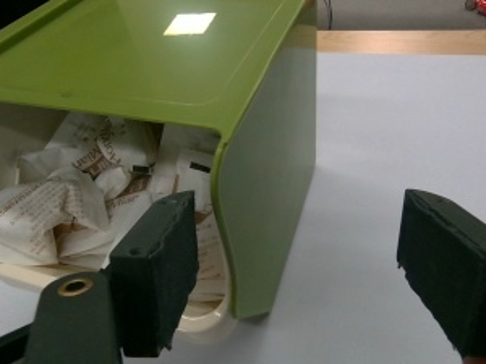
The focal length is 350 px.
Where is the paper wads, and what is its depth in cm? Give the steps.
Position in the image: (49, 203)
Edges: (18, 185), (47, 264)
Size in pixels = √((47 - 18)² + (264 - 185)²) = 84 px
Actual size ≈ 3.9 cm
Depth = focal length · actual size / size in pixels = 350 · 3.9 / 84 = 16.2 cm
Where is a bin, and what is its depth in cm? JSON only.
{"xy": [170, 73], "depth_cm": 12.4}
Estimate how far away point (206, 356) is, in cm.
18.4
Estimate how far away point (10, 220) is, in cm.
15.1
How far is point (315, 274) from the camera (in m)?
0.208
